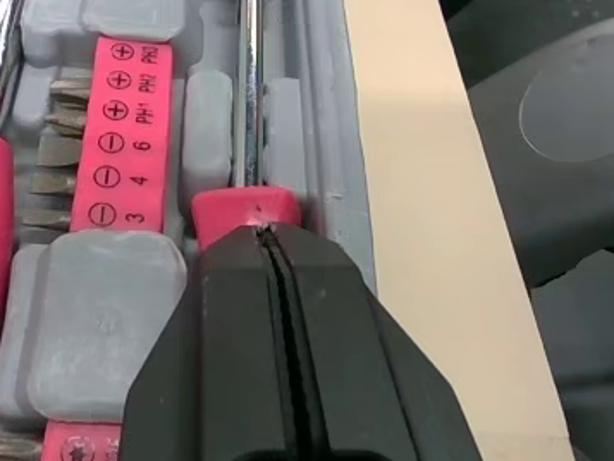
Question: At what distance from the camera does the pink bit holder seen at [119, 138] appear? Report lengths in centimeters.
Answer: 12.1 cm.

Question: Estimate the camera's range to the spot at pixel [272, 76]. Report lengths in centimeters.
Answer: 14.2 cm.

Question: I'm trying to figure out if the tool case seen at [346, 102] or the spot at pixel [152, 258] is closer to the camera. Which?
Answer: The spot at pixel [152, 258].

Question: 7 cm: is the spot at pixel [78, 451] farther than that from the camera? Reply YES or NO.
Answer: YES.

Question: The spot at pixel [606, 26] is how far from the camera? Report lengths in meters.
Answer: 0.281 m.

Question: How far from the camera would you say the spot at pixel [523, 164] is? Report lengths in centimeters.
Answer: 28.7 cm.

